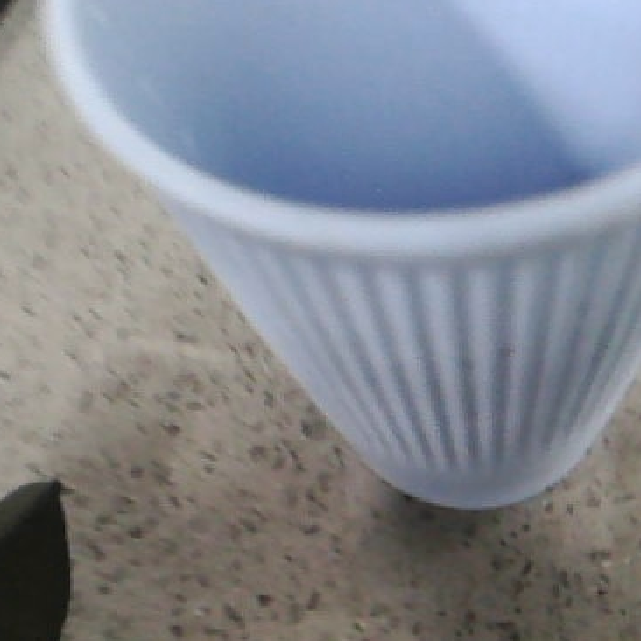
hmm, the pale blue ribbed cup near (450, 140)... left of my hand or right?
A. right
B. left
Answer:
A
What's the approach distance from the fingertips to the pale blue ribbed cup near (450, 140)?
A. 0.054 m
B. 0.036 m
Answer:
A
